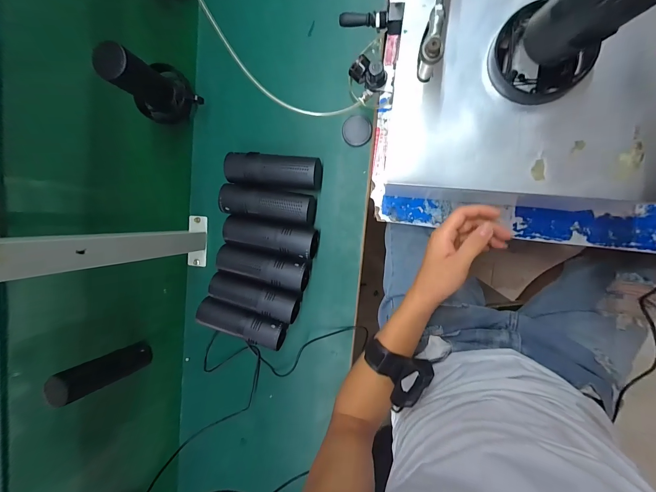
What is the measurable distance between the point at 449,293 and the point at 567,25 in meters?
0.266

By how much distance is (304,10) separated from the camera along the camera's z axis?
19.75 inches

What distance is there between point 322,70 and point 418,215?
0.972 feet

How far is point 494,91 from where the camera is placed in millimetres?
332

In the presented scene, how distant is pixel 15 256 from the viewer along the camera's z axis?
1.066ft

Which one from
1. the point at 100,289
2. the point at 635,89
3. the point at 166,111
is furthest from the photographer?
the point at 100,289

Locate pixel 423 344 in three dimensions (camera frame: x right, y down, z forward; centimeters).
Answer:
(15.2, 15.6, 46.0)

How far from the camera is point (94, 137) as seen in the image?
0.585 metres

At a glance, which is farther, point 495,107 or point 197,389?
point 197,389

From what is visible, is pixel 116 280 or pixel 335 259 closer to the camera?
pixel 335 259

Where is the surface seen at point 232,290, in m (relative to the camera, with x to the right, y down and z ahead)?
(-0.169, 0.078, 0.517)

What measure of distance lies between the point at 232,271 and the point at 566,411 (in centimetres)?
50.6

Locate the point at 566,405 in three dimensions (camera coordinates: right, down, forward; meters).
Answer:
(0.285, 0.191, 0.346)

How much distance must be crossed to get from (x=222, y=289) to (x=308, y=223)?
19.5 cm

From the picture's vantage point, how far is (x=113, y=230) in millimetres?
660

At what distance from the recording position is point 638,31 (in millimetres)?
284

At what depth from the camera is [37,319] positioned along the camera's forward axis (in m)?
0.844

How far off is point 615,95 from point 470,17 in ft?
0.585

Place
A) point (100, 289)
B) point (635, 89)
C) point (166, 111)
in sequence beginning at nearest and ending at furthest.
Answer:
1. point (635, 89)
2. point (166, 111)
3. point (100, 289)

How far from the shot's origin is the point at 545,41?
0.873 feet

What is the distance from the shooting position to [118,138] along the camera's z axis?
0.629m

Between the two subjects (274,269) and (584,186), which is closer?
(584,186)
